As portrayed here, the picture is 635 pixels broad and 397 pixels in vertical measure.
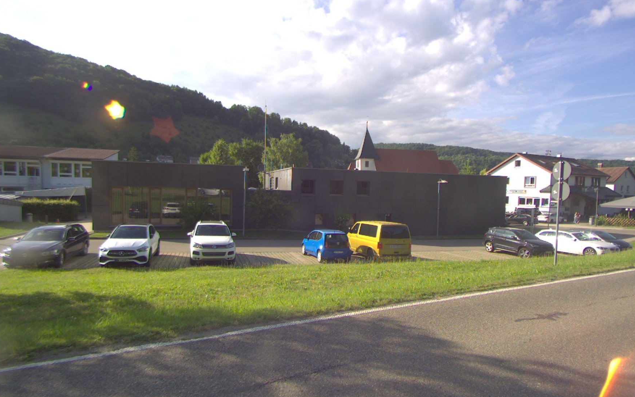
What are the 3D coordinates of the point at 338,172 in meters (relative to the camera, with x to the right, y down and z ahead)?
(1.78, -2.14, 30.72)

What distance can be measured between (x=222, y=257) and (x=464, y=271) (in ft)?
35.7

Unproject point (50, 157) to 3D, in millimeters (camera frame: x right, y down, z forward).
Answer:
(-31047, -4641, 41074)

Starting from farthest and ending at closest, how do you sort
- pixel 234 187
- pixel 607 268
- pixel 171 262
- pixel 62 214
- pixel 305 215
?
pixel 62 214 → pixel 305 215 → pixel 234 187 → pixel 171 262 → pixel 607 268

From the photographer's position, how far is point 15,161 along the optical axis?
1582 inches

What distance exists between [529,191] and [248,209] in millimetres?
47672

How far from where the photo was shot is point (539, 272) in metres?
8.41

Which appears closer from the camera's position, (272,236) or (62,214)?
(272,236)

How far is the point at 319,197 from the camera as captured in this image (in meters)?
30.3

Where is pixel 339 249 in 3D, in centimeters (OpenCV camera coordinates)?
(105, 238, 1722)

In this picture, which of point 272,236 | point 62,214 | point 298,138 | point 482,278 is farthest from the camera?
point 298,138

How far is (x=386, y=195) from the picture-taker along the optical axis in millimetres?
32245

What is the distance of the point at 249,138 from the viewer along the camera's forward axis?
2988 inches

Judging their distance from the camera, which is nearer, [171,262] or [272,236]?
[171,262]

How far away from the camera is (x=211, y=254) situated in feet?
49.0

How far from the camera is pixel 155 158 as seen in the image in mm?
26259

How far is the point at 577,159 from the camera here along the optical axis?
64638mm

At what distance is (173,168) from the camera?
87.5 ft

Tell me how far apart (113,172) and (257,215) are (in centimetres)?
1069

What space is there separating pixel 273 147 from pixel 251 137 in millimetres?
9325

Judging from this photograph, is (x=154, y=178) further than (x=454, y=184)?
No

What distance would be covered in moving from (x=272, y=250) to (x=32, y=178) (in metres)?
37.6

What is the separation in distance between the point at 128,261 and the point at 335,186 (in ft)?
76.1
